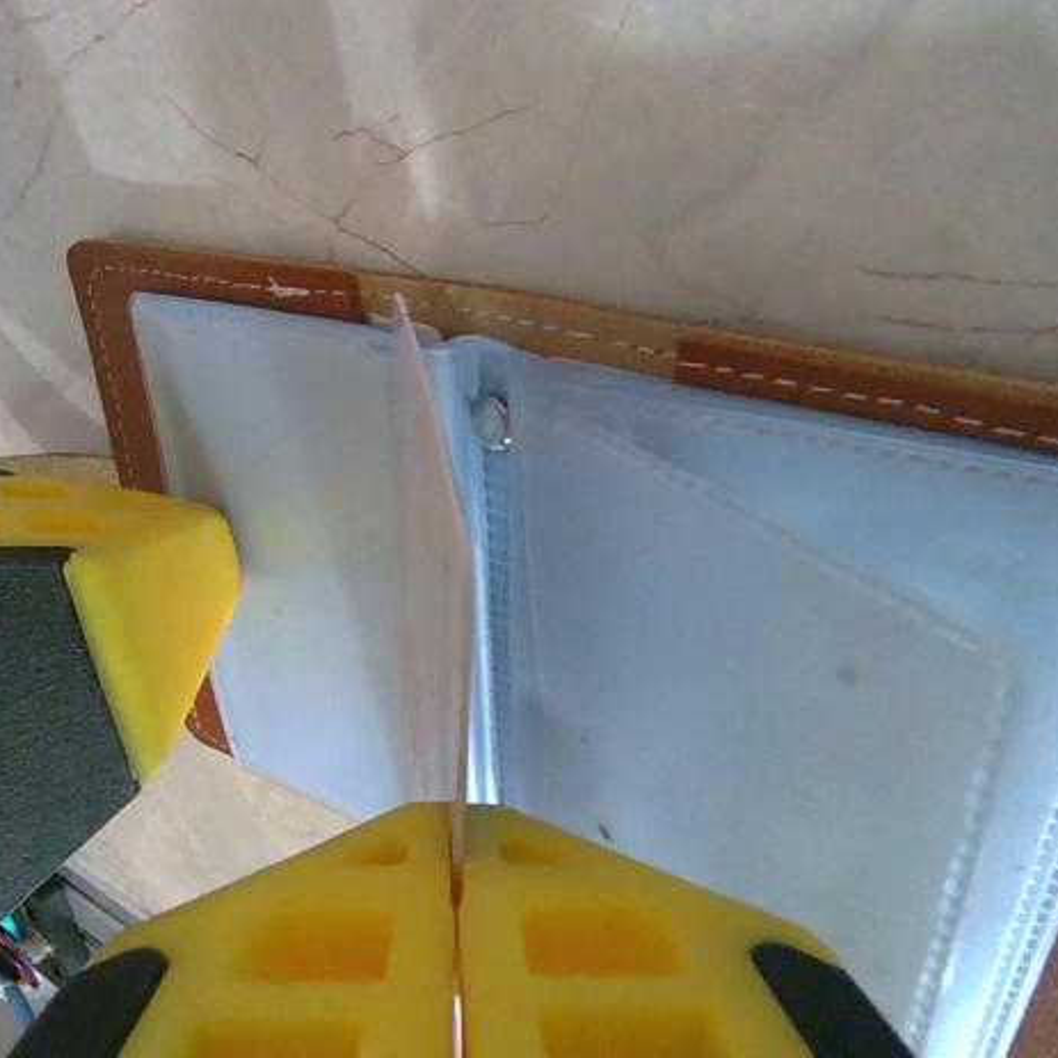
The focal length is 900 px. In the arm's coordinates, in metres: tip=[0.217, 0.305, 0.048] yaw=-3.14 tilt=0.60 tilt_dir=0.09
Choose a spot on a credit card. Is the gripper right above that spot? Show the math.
Credit card: pixel (435, 579)
Going straight down, the gripper lands at: (567, 715)
Offset right in the image ≈ -0.019 m
Offset up in the image ≈ 0.014 m
Image right, in the arm's axes = (cos(yaw), sin(yaw)) = (cos(-3.14), sin(-3.14)) = (-1.000, -0.002)
Image up, in the arm's axes = (-sin(yaw), cos(yaw)) = (0.002, -1.000)
Move = offset right × image right + offset up × image up = -0.019 × (-1.000, -0.002) + 0.014 × (0.002, -1.000) = (0.019, -0.014) m
Target = tip + move = (0.217, 0.305) + (0.019, -0.014) = (0.236, 0.291) m
Length of the move = √(0.019² + (-0.014)²) = 0.024 m
Lined up (within 0.02 m)? 0.024 ≥ 0.02, so no
